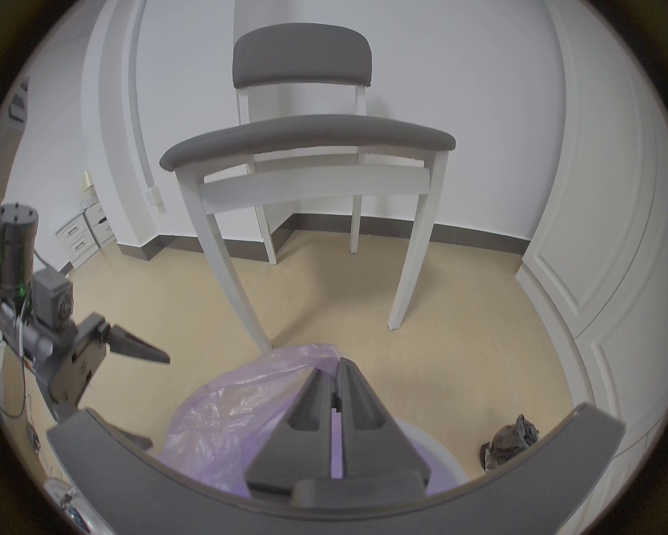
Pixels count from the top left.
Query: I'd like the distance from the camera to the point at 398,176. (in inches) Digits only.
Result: 8.6
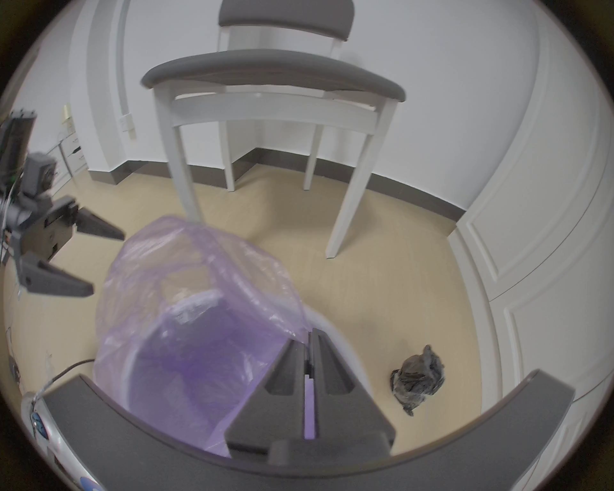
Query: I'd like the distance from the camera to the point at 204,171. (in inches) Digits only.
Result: 23.8
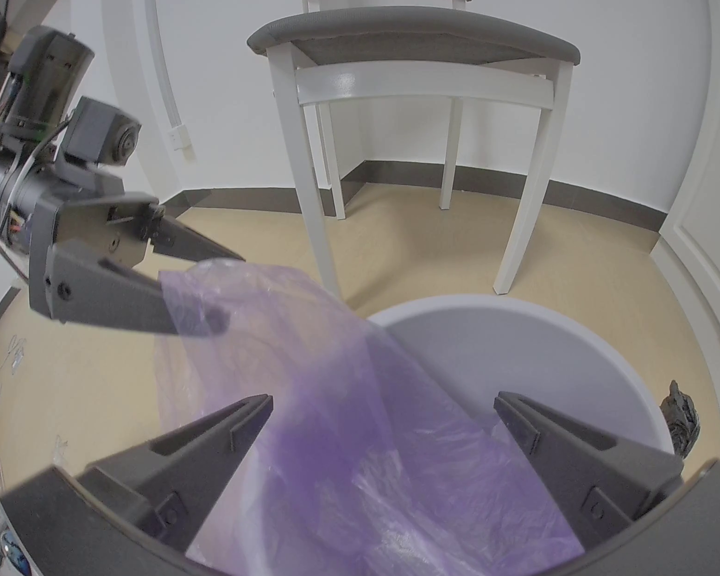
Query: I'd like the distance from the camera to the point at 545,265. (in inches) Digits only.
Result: 19.1
